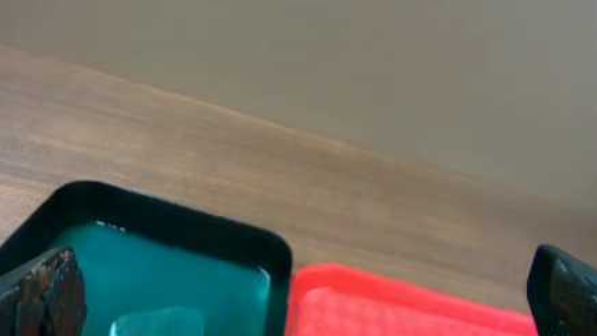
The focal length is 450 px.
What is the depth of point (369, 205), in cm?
52.1
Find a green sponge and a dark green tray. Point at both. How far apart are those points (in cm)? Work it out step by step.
Green sponge: pixel (158, 333), depth ~ 26.3 cm
Dark green tray: pixel (167, 255), depth ~ 35.4 cm
Gap across the image ~ 3.0 cm
Depth gap = 35.4 - 26.3 = 9.1 cm
Distance = sqrt(gap across the image**2 + depth gap**2) = sqrt(3.0**2 + 9.1**2) = 9.6 cm
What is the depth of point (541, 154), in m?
0.663
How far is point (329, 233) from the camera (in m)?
0.453
